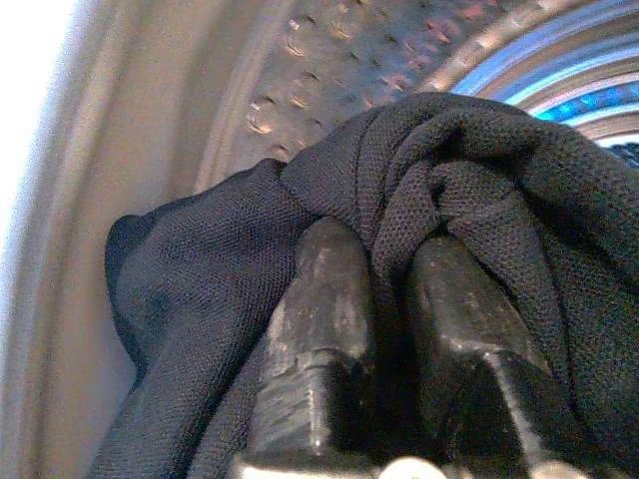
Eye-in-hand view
### How far back from the lens is the spot at <226, 371>? A rough figure will do.
about 8 centimeters

### Estimate depth: the spot at <327, 220>. A rough figure will do.
about 9 centimeters

### How far is it from the spot at <327, 220> over to the spot at <617, 369>? A rough figure will do.
about 6 centimeters

### Distance of the spot at <369, 181> relative to the spot at <226, 371>? A rough figure will do.
about 5 centimeters

### Ranking the spot at <617, 369> and the spot at <267, 237> by distance from the camera, which comes out farther?
the spot at <267, 237>

### How far is the spot at <32, 23> to the spot at <234, 410>? A rough figure will do.
about 10 centimeters

### The spot at <32, 23> is how far from the camera? A rough figure will do.
about 10 centimeters

### Could you estimate how far the spot at <369, 181> is from the camera? A rough figure will do.
about 8 centimeters

